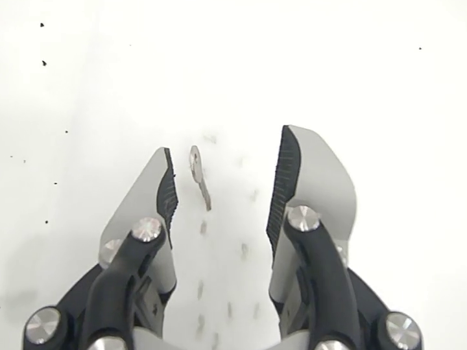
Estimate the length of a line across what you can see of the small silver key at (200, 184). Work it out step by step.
Actual size ≈ 3.6 cm
Edge pixels: (191, 146), (206, 210)
Size in pixels = √((206 − 191)² + (210 − 146)²) = 66 px
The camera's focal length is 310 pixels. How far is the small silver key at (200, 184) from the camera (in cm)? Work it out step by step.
Distance = focal length × actual size / size in pixels = 310 × 3.6 / 66 = 16.9 cm
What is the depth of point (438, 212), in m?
0.191
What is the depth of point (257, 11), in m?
0.215
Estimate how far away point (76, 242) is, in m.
0.154
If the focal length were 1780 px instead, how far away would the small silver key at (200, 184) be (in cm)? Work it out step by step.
Distance = focal length × actual size / size in pixels = 1780 × 3.6 / 66 = 97.1 cm
